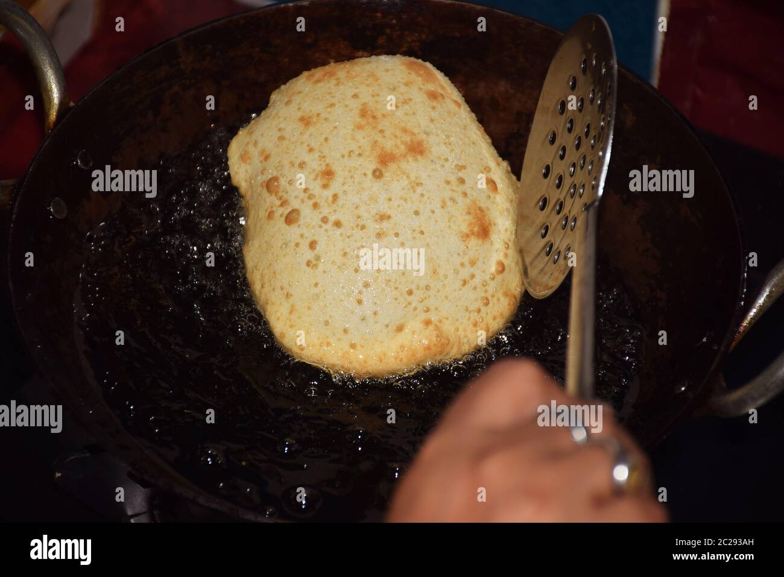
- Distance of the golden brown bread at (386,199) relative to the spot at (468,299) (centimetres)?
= 6.8
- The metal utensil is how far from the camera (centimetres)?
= 52.9
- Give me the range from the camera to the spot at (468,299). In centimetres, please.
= 57.5
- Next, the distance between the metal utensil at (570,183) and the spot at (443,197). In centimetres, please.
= 7.7
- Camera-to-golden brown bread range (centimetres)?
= 57.2
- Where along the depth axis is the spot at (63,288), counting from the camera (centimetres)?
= 56.6
